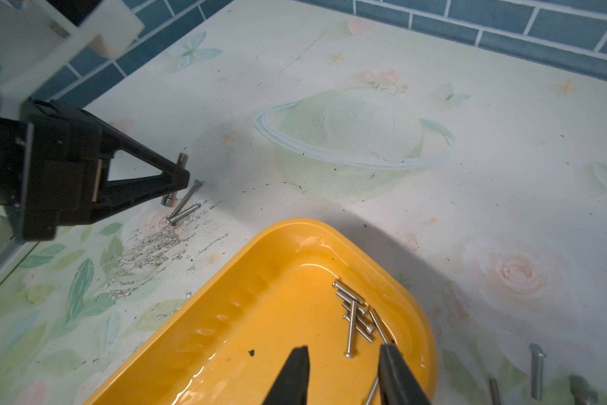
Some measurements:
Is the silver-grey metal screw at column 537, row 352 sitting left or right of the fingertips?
right

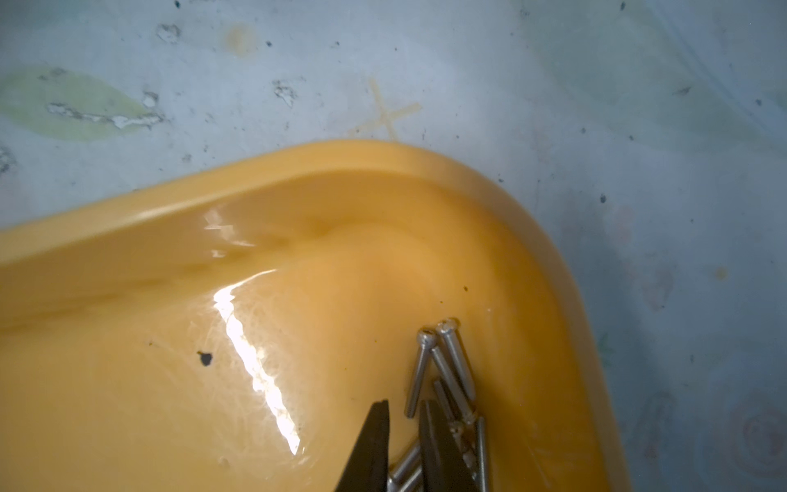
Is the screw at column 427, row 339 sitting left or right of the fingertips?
right

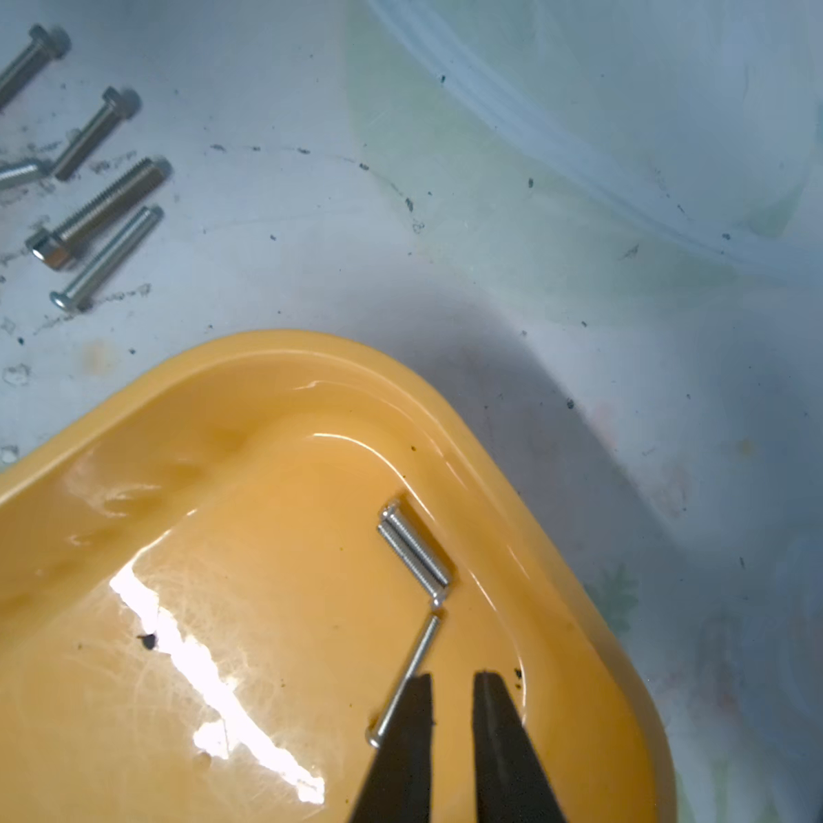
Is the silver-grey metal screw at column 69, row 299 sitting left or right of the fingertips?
left

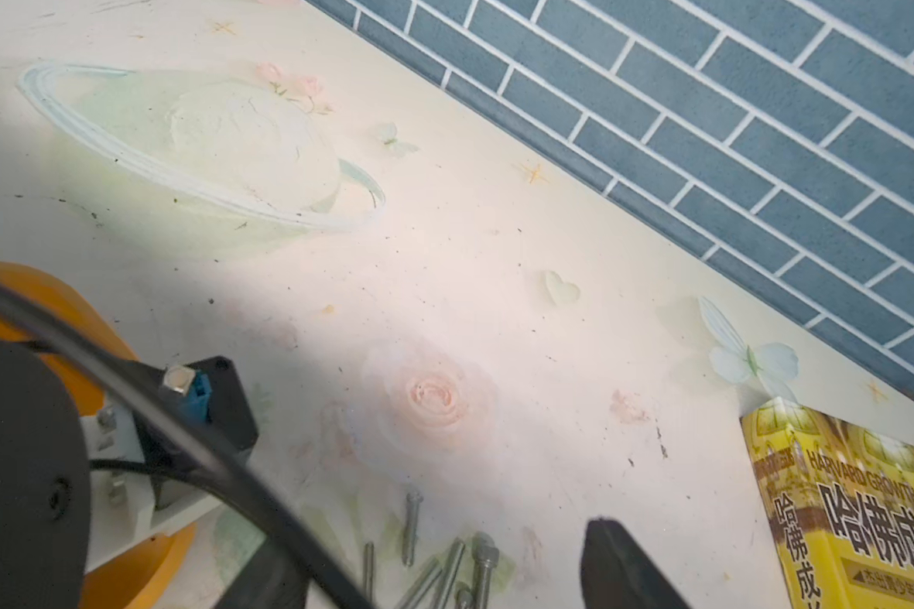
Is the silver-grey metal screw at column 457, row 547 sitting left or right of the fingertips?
right

